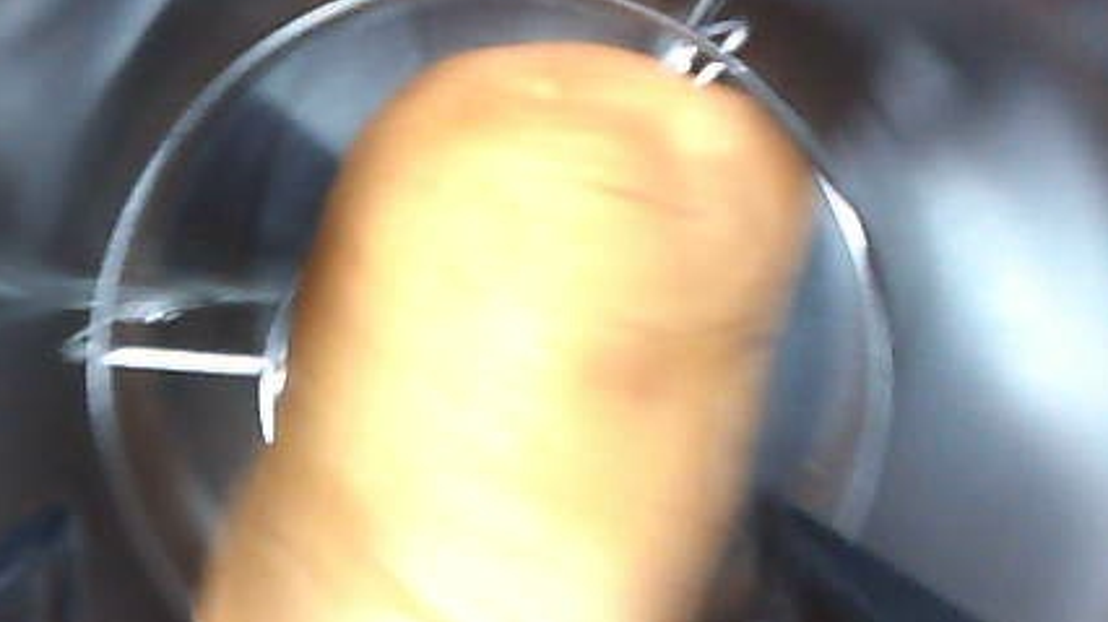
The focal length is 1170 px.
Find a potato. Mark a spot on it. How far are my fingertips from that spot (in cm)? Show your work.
Where the fingertips would meet: pixel (426, 543), depth ≈ 12.3 cm
Potato: pixel (513, 438), depth ≈ 11.8 cm
Ahead = object depth − fingertip depth = 11.8 − 12.3 = -0.5 cm
Right of the fingertips ≈ 0.9 cm
Down from the fingertips ≈ -1.2 cm
Distance = √(ahead² + right² + down²) = √((-0.5)² + 0.9² + (-1.2)²) = 1.6 cm
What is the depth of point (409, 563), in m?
0.119
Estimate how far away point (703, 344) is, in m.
0.121
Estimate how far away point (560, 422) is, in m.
0.118
